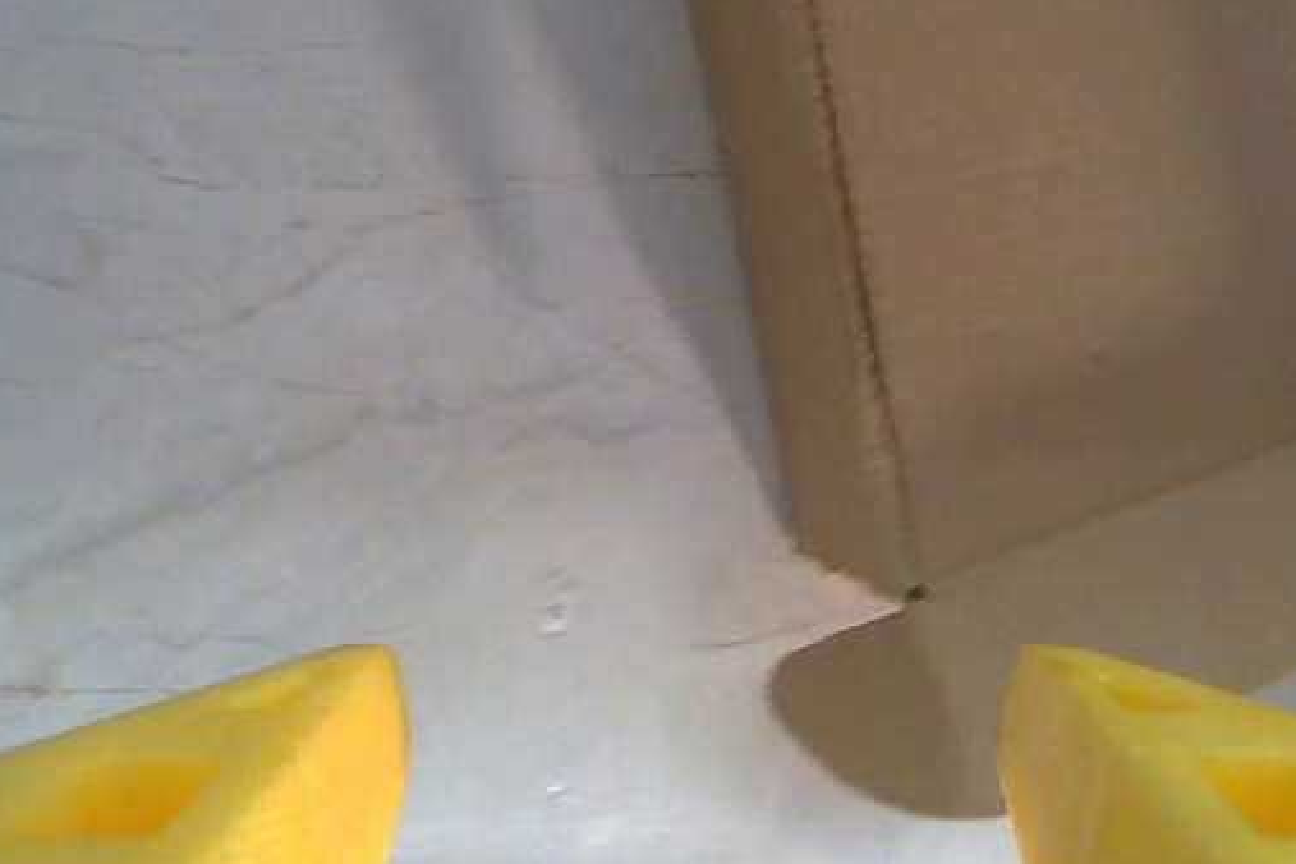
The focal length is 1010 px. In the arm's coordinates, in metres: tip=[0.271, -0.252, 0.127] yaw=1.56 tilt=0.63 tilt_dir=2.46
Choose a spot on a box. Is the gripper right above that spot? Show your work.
Box: pixel (1146, 136)
Going straight down, the gripper lands at: (465, 520)
Error right in the picture ~ 0.126 m
Error up in the picture ~ 0.074 m
Picture right, in the arm's axes = (cos(yaw), sin(yaw)) = (cos(1.56), sin(1.56)) = (0.011, 1.000)
Picture up, in the arm's axes = (-sin(yaw), cos(yaw)) = (-1.000, 0.011)
Move = error right * picture right + error up * picture up = 0.126 * (0.011, 1.000) + 0.074 * (-1.000, 0.011) = (-0.073, 0.127) m
New position = tip + move = (0.271, -0.252) + (-0.073, 0.127) = (0.198, -0.125) m
Distance to move = sqrt((-0.073)**2 + 0.127**2) = 0.146 m
Lined up (within 0.02 m)? 0.146 >= 0.02, so no
